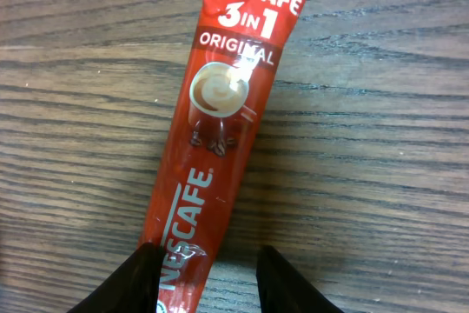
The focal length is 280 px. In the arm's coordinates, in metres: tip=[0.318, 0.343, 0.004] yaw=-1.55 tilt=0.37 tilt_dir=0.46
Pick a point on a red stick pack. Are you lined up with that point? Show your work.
Red stick pack: pixel (244, 27)
Where the gripper would land: (210, 257)
Gap right in the picture: about 0.011 m
Gap up in the picture: about 0.074 m
Picture right, in the arm's axes = (cos(yaw), sin(yaw)) = (cos(-1.55), sin(-1.55)) = (0.021, -1.000)
Picture up, in the arm's axes = (-sin(yaw), cos(yaw)) = (1.000, 0.021)
Move = gap right * picture right + gap up * picture up = 0.011 * (0.021, -1.000) + 0.074 * (1.000, 0.021) = (0.074, -0.009) m
Target = tip + move = (0.318, 0.343) + (0.074, -0.009) = (0.392, 0.334) m
Length of the move = sqrt(0.074^2 + (-0.009)^2) = 0.075 m
Lined up (within 0.02 m)? 0.075 >= 0.02, so no
